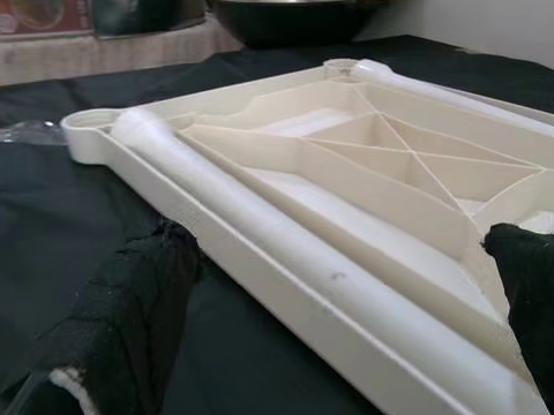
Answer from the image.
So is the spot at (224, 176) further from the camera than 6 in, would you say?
yep
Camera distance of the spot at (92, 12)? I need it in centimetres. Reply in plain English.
The distance from the camera to the spot at (92, 12) is 91.9 cm.
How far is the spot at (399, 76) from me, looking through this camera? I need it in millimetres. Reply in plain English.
In this image, the depth of the spot at (399, 76) is roughly 501 mm.
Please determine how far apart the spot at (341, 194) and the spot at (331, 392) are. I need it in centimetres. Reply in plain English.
The distance separating the spot at (341, 194) and the spot at (331, 392) is roughly 16.7 cm.
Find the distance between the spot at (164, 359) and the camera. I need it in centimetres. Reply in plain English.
The estimated depth of the spot at (164, 359) from the camera is 8.3 cm.
